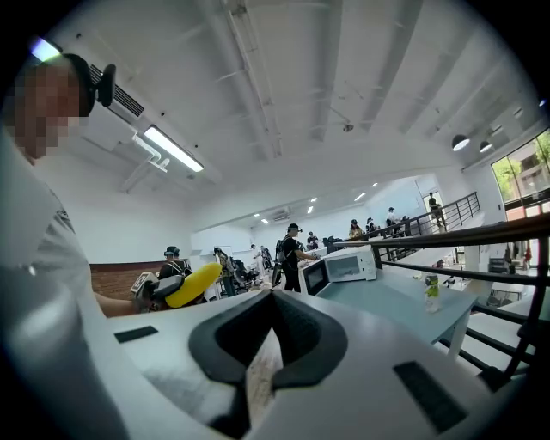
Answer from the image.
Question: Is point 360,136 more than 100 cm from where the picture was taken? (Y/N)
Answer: Y.

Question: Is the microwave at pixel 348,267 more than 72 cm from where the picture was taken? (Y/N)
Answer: Y.

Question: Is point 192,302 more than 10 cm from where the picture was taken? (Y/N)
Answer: Y.

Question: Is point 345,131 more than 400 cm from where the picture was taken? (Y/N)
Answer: N.

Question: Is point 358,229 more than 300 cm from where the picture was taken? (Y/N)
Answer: Y.

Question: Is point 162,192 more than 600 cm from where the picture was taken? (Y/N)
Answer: N.

